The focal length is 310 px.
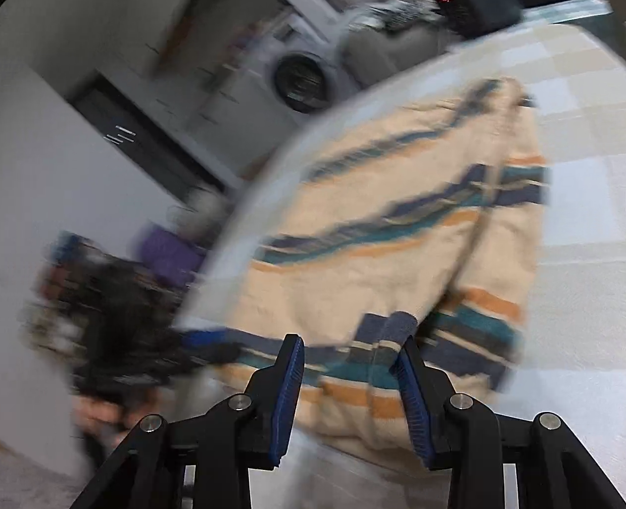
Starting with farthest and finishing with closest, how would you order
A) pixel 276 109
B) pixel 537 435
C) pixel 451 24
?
pixel 276 109 → pixel 451 24 → pixel 537 435

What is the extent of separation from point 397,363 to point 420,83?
1.530 feet

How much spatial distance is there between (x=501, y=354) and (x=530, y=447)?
0.073m

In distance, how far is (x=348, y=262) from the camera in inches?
9.62

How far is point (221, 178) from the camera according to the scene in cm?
318.8

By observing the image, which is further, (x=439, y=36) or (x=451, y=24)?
(x=439, y=36)

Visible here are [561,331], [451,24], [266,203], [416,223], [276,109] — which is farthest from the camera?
[276,109]

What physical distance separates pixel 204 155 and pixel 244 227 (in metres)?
2.964

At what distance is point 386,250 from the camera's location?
220 mm

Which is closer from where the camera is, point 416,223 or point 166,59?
point 416,223

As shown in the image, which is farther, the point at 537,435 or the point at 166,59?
the point at 166,59

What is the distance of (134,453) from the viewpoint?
0.179 feet

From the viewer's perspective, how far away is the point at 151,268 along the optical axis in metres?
1.696

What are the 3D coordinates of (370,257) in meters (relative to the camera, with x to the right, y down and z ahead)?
(0.044, 0.002, 0.228)

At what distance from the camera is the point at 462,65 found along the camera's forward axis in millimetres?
357

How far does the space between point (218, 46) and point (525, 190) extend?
3199 millimetres

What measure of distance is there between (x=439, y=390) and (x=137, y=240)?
2.236m

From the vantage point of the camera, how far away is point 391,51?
1330mm

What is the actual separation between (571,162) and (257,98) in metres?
2.551

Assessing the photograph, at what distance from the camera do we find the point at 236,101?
7.818ft

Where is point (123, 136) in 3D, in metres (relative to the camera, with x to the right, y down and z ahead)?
(-2.025, -1.249, 2.556)

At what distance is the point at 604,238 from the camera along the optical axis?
106 mm

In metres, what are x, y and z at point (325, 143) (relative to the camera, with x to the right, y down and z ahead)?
(0.019, -0.195, 0.509)
